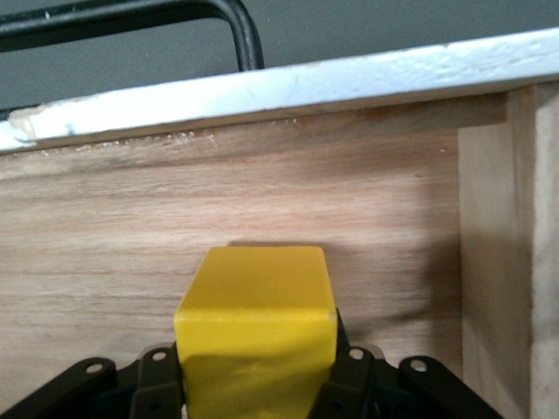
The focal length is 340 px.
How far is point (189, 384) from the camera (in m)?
0.104
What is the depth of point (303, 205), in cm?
14.6
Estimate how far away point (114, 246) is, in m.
0.156
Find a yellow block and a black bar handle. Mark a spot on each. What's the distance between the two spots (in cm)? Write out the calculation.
Yellow block: pixel (257, 323), depth ≈ 9.7 cm
Black bar handle: pixel (98, 17), depth ≈ 10.5 cm
Gap in the image plane ≈ 10.6 cm
Depth gap = 10.5 - 9.7 = 0.8 cm
Straight-line distance = sqrt(gap in the image plane^2 + depth gap^2) = sqrt(10.6^2 + 0.8^2) = 10.6 cm
